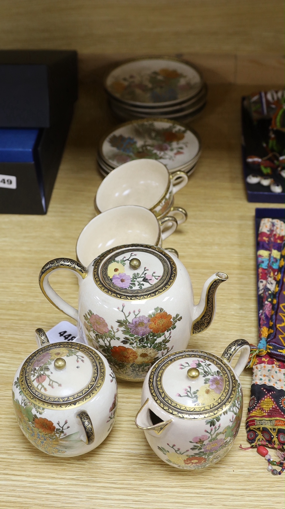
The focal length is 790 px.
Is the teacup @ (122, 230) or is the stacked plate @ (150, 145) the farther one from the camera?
the stacked plate
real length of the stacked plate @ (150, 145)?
13.5 centimeters
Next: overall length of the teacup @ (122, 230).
11.1 centimeters
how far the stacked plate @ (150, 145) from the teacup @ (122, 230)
22.6 centimeters
